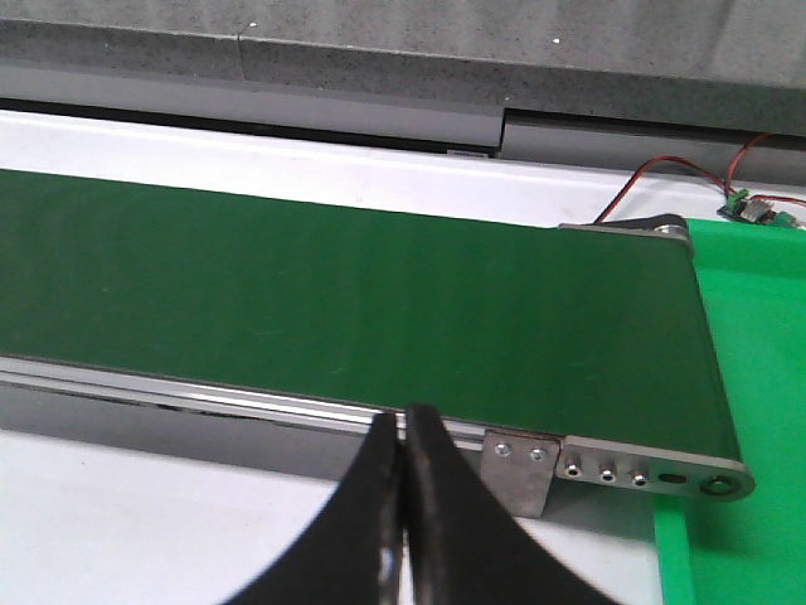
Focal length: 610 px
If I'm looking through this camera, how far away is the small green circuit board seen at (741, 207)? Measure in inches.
approximately 18.2 in

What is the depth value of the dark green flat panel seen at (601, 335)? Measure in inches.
approximately 12.5 in

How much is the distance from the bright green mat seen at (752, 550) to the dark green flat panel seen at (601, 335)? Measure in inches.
approximately 4.9 in

